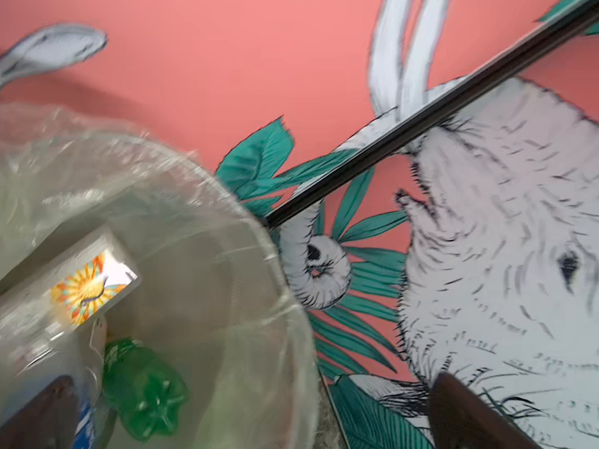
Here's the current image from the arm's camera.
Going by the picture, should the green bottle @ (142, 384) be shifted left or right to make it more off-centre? Left.
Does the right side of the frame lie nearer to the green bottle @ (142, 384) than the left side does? No.
